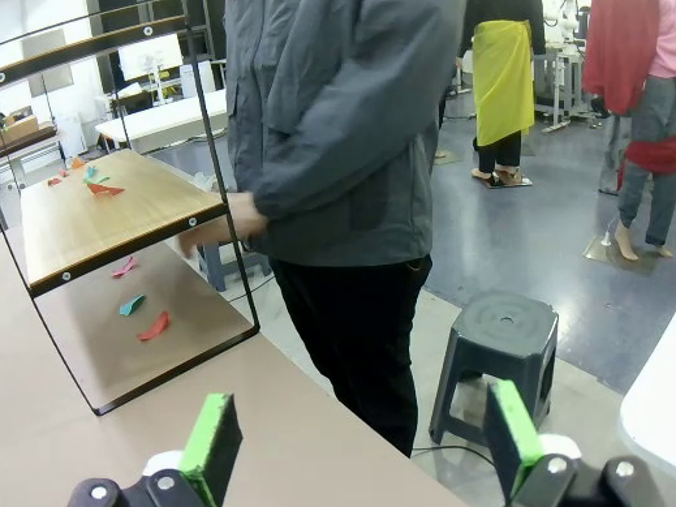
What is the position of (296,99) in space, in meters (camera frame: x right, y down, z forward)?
(-0.051, -0.186, 0.547)

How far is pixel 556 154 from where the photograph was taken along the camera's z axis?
11.059 feet

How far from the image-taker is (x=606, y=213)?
7.981ft

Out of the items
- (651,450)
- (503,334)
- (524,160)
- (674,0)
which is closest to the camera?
(651,450)

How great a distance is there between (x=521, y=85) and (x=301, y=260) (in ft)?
7.81

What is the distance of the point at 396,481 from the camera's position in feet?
1.12

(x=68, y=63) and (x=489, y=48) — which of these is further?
(x=489, y=48)

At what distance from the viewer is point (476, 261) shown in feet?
7.07

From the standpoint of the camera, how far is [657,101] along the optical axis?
5.362 feet

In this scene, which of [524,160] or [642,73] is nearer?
[642,73]

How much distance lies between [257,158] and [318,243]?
6.26 inches

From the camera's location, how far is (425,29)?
0.45 m

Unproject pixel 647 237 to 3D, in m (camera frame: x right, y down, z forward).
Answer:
(1.517, -0.084, 1.949)

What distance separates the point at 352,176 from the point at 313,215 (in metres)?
0.10

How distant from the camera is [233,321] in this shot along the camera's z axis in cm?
55.3

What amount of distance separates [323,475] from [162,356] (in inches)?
9.88

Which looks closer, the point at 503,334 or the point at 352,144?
the point at 352,144

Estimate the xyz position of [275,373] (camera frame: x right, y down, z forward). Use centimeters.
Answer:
(-6.4, 12.3, 46.8)

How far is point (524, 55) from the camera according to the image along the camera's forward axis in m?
2.40

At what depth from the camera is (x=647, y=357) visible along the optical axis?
55.91 inches

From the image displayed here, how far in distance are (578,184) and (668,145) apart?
3.732ft

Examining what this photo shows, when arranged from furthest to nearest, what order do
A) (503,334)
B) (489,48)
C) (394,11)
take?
(489,48) → (503,334) → (394,11)

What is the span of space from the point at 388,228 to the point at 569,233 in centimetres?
201.0
